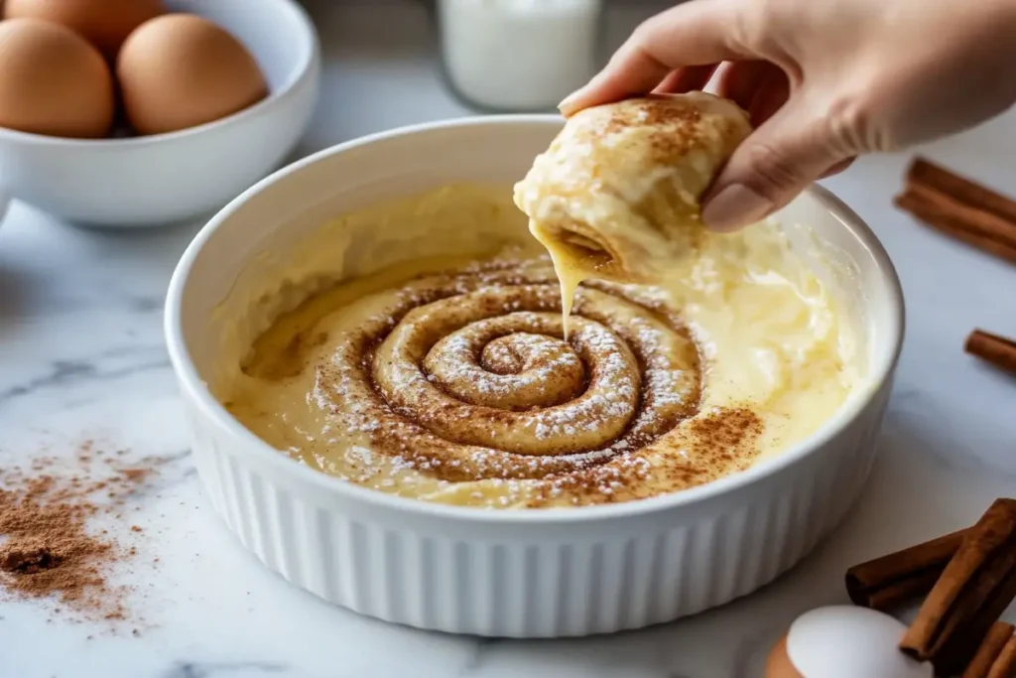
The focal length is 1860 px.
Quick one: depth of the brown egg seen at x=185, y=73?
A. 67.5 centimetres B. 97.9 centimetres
A.
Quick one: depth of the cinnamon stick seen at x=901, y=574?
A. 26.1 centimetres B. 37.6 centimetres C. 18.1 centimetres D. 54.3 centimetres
D.
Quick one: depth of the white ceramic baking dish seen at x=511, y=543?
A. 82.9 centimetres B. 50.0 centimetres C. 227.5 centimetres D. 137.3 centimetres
B.
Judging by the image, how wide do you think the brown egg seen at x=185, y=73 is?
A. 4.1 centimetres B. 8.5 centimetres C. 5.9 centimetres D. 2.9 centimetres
A.
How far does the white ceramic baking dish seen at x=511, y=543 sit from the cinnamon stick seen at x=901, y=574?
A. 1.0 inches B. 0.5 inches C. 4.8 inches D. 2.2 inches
C.
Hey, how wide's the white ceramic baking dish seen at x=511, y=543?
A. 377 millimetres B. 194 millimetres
B.
